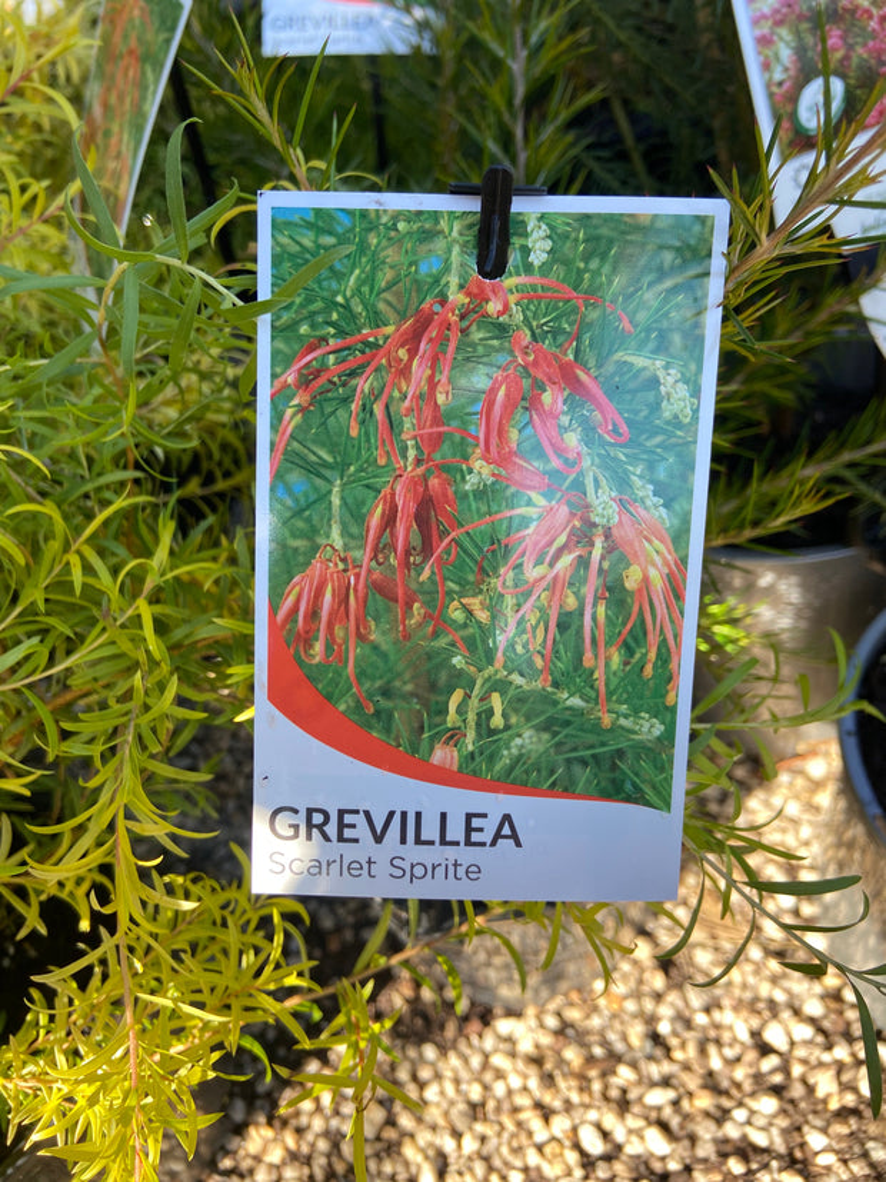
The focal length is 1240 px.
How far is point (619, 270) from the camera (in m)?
0.238
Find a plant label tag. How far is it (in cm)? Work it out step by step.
Location: (476, 540)
Edge pixels: (459, 895), (522, 197)
Size in pixels = sqrt((522 - 459)^2 + (895 - 197)^2) = 701 px
Actual size ≈ 13.8 cm
Depth = focal length * actual size / size in pixels = 1240 * 13.8 / 701 = 24.4 cm
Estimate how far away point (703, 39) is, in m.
0.341
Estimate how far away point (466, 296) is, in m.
0.238
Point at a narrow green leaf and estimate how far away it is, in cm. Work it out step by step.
Location: (176, 190)
Edge pixels: (176, 127), (183, 262)
Size in pixels = sqrt((183 - 176)^2 + (262 - 127)^2) = 135 px
Actual size ≈ 2.2 cm
Depth = focal length * actual size / size in pixels = 1240 * 2.2 / 135 = 20.2 cm
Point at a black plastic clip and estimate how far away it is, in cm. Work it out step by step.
Location: (495, 222)
Edge pixels: (490, 277), (499, 165)
Size in pixels = sqrt((499 - 490)^2 + (277 - 165)^2) = 112 px
Actual size ≈ 2.1 cm
Depth = focal length * actual size / size in pixels = 1240 * 2.1 / 112 = 23.2 cm
